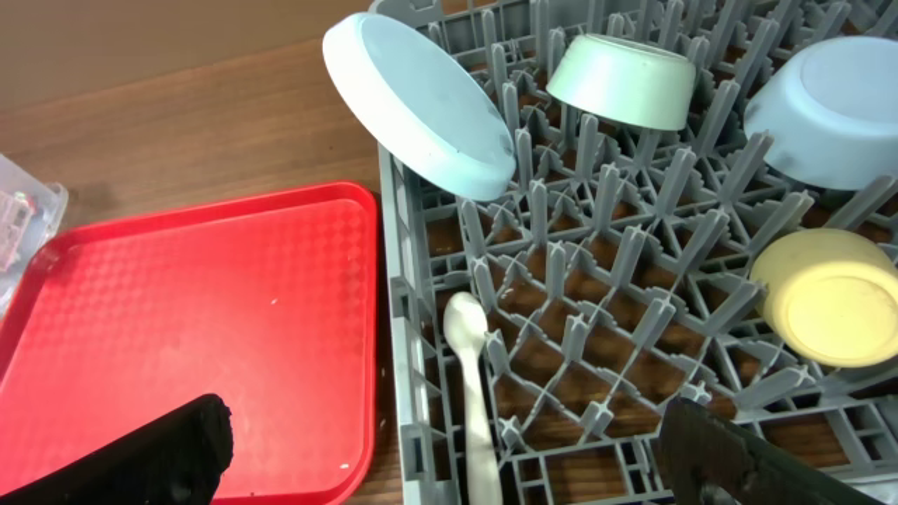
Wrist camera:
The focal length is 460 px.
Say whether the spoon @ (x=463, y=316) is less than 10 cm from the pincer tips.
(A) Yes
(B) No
(B)

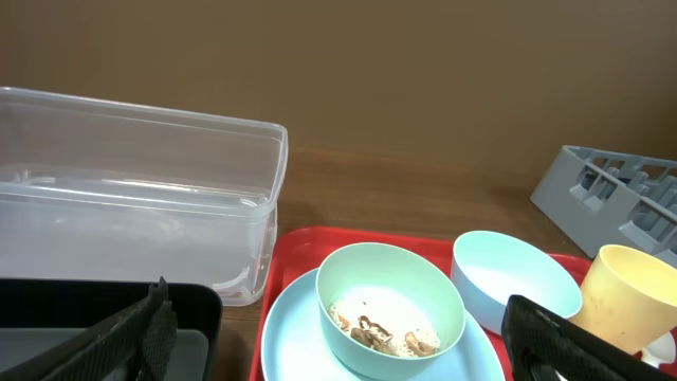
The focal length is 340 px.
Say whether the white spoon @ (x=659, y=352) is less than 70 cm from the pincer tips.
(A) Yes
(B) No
(A)

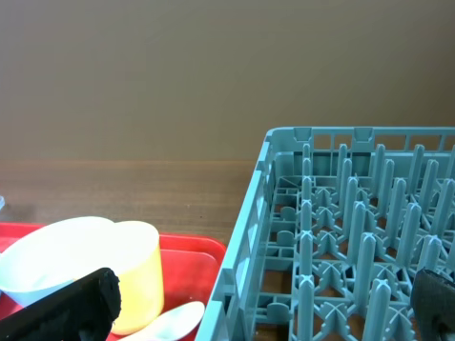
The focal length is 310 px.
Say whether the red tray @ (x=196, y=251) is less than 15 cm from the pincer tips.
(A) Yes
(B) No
(B)

